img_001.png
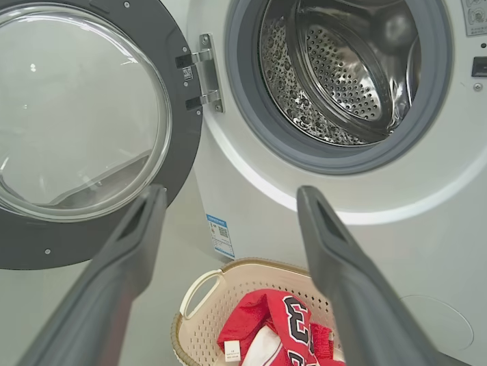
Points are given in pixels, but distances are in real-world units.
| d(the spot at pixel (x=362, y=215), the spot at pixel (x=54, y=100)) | 0.484 m. |
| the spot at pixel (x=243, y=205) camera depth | 0.691 m. |
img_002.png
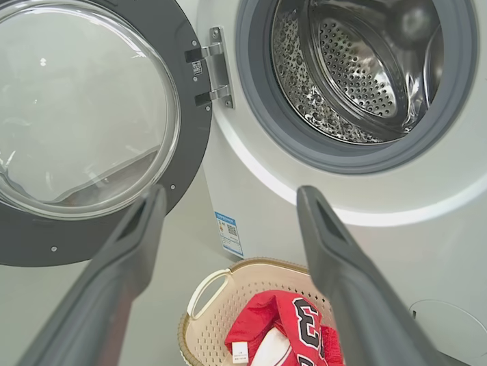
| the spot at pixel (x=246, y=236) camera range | 0.755 m. |
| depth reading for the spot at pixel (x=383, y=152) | 0.484 m. |
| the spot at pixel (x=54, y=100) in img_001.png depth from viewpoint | 0.433 m. |
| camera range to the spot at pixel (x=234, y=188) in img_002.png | 0.696 m. |
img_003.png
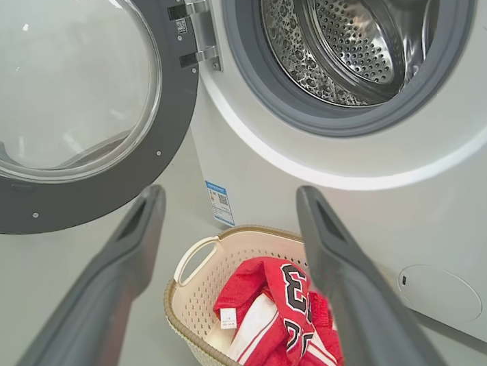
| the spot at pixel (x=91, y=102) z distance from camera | 0.454 m. |
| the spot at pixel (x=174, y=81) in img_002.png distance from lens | 0.526 m. |
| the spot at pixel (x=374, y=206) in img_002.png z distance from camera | 0.526 m. |
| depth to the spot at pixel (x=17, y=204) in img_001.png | 0.431 m. |
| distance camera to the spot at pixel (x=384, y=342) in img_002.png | 0.064 m. |
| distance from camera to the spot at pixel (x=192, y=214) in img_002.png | 1.150 m. |
